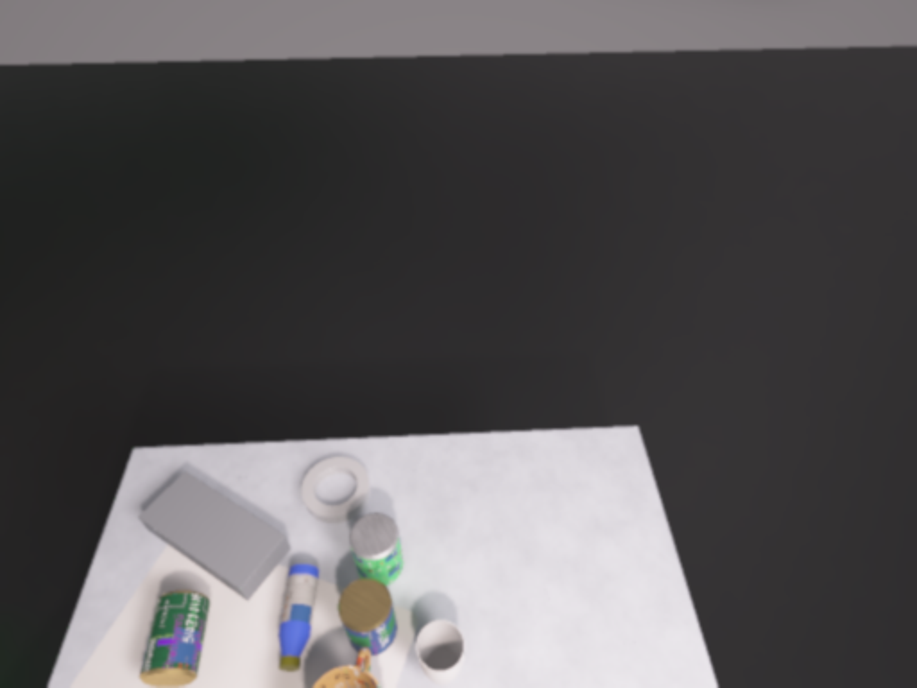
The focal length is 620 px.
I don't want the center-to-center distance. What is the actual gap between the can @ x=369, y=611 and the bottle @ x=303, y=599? About 5.0cm.
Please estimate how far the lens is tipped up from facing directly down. About 43 deg.
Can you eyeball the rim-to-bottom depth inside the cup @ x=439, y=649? About 8.7cm.
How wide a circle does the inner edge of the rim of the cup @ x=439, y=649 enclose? About 6.2cm.
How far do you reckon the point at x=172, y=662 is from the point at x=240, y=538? About 19.2cm.
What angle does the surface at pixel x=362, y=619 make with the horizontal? About 2 deg.
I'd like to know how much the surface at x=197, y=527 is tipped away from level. About 0 deg.
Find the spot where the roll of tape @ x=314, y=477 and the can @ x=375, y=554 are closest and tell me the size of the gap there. About 6.2cm.
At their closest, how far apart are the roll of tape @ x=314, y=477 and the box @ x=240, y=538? About 6.2cm.
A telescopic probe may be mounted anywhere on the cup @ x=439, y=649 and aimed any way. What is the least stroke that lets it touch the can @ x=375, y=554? About 11.1cm.
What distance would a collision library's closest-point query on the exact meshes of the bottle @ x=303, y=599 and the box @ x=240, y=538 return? About 3.2cm.
